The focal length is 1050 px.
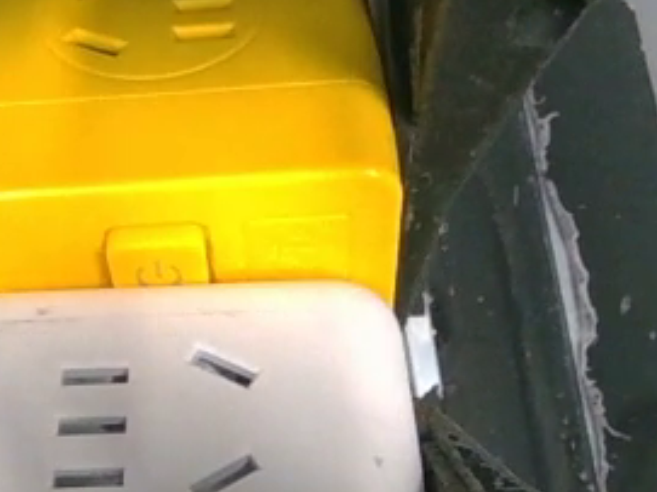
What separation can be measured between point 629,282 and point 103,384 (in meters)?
0.318

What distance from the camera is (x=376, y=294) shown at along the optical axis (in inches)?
5.19

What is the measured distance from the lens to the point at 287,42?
13.5cm

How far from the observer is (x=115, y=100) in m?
0.129

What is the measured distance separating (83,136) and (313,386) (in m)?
0.041

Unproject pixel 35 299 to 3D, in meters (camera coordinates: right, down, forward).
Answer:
(-0.035, 0.006, 0.123)

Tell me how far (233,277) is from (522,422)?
27.6 centimetres

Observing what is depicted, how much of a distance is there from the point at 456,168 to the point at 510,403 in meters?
0.261

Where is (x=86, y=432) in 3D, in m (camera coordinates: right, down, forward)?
(-0.027, 0.021, 0.113)

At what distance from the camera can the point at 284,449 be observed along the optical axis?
0.113 meters

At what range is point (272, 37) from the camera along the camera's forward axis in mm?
136

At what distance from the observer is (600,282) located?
1.314 feet

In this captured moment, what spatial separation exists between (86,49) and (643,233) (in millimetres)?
314

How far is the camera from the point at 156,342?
12.0 centimetres

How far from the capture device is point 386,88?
14.0 centimetres

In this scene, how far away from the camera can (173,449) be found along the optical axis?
112mm

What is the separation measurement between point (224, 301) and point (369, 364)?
0.019 meters

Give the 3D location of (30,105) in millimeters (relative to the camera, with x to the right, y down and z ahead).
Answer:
(-37, -17, 128)
